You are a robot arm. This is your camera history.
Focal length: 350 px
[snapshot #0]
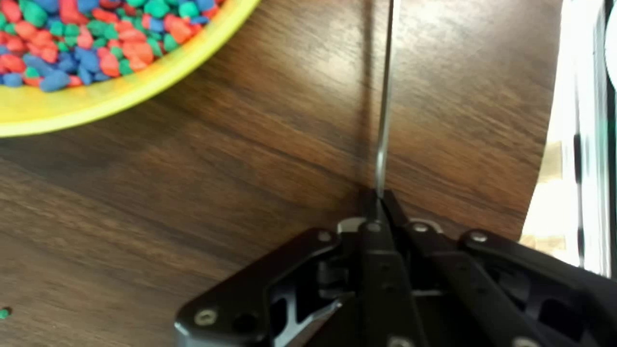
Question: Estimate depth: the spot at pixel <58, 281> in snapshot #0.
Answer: roughly 16.1cm

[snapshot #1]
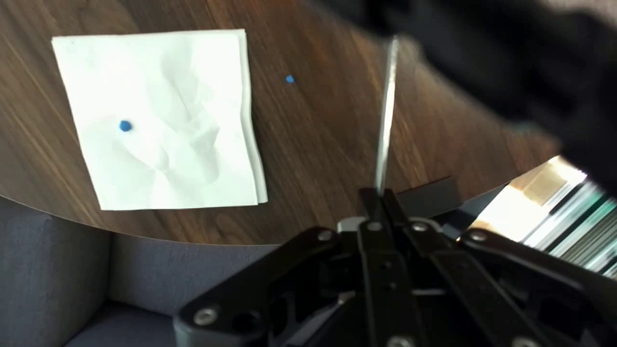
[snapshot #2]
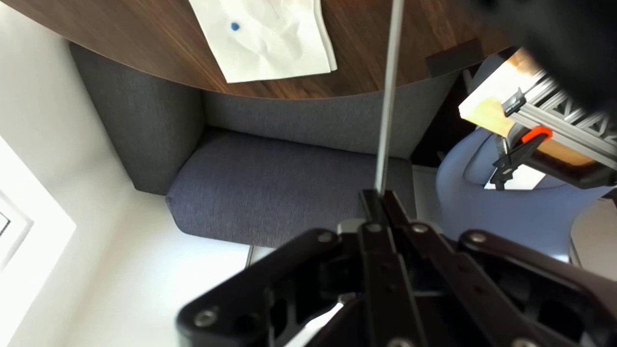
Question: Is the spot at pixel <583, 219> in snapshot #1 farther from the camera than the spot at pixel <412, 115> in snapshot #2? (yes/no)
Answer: no

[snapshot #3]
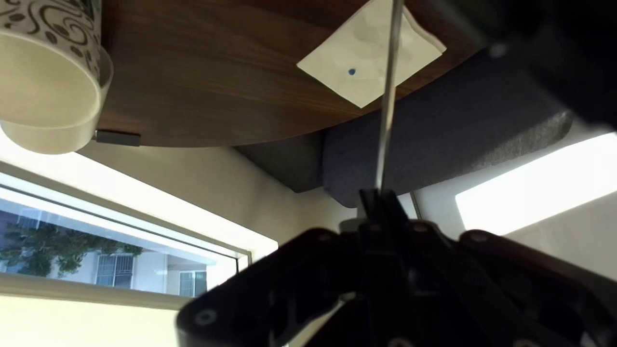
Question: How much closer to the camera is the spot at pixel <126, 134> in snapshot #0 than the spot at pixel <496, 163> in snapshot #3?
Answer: 123.0cm

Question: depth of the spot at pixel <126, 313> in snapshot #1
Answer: roughly 106.9cm

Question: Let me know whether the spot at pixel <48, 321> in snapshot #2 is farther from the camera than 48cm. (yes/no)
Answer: yes

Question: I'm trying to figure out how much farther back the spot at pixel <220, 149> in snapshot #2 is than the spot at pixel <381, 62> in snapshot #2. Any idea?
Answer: roughly 95.8cm

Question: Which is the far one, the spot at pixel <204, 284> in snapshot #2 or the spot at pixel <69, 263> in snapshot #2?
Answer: the spot at pixel <204, 284> in snapshot #2

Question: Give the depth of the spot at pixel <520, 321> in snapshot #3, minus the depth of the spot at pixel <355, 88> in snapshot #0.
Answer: -9.0cm

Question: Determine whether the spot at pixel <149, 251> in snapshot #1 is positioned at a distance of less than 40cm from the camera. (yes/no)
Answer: no

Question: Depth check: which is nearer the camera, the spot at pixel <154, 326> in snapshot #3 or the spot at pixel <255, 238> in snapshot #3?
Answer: the spot at pixel <154, 326> in snapshot #3

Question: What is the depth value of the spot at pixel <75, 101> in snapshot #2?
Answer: roughly 109.9cm

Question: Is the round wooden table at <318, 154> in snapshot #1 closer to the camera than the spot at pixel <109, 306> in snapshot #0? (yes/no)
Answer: no

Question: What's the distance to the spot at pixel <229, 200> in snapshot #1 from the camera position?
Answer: roughly 25.6cm

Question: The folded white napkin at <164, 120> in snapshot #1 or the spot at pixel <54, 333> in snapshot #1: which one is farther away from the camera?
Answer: the spot at pixel <54, 333> in snapshot #1

